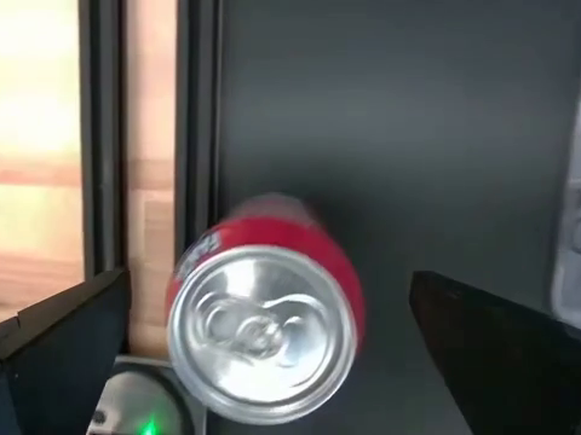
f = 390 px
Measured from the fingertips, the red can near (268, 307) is 0.7cm away.
